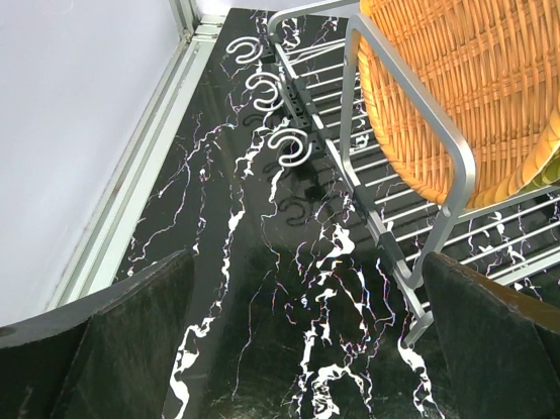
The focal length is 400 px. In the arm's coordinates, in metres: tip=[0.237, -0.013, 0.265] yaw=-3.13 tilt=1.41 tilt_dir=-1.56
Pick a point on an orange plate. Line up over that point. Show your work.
Orange plate: at (467, 68)
Going straight down, the gripper lands at: (314, 376)
Offset right in the image ~ 0.083 m
Offset up in the image ~ 0.117 m
Image right, in the arm's axes = (cos(yaw), sin(yaw)) = (cos(-3.13), sin(-3.13)) = (-1.000, -0.012)
Image up, in the arm's axes = (-sin(yaw), cos(yaw)) = (0.012, -1.000)
Move = offset right * image right + offset up * image up = 0.083 * (-1.000, -0.012) + 0.117 * (0.012, -1.000) = (-0.082, -0.118) m
Goal = tip + move = (0.237, -0.013) + (-0.082, -0.118) = (0.155, -0.131) m
Distance to move = sqrt((-0.082)**2 + (-0.118)**2) = 0.144 m
Already lined up (within 0.02 m)? 0.144 >= 0.02, so no
